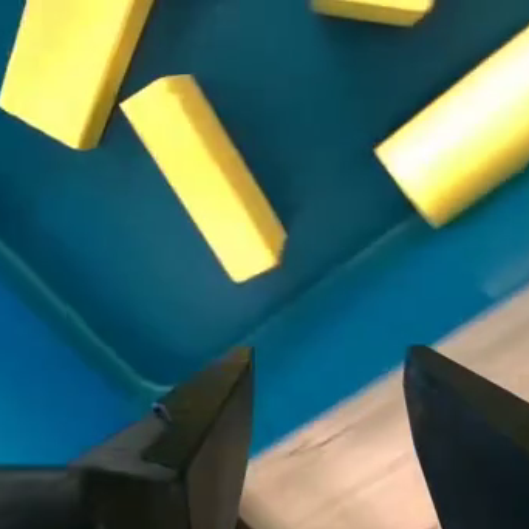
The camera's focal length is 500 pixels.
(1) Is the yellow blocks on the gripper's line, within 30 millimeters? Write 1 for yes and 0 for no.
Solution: 0
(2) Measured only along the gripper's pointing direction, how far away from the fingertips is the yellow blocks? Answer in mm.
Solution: About 44 millimeters
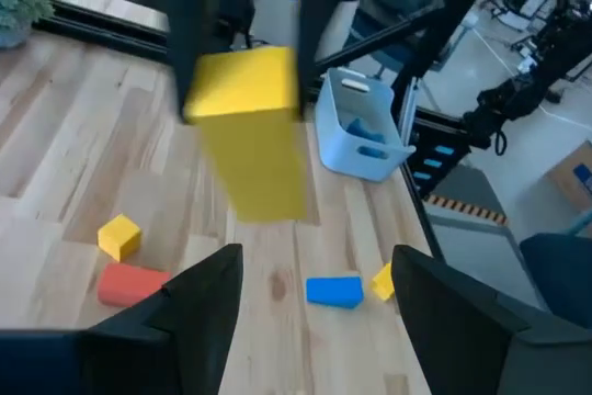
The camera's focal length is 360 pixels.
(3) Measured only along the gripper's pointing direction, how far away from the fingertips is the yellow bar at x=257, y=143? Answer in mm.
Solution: About 16 millimeters
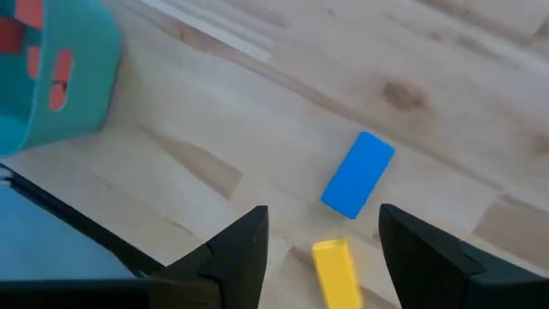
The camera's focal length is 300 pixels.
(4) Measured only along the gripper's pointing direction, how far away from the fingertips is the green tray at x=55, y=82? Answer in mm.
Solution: About 130 millimeters
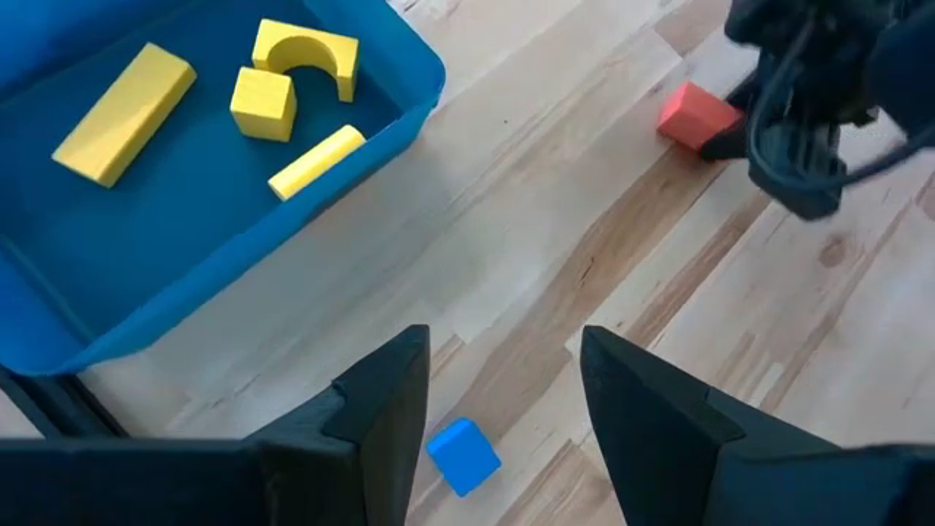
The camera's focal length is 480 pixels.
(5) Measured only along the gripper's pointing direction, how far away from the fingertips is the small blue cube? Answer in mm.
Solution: About 115 millimeters
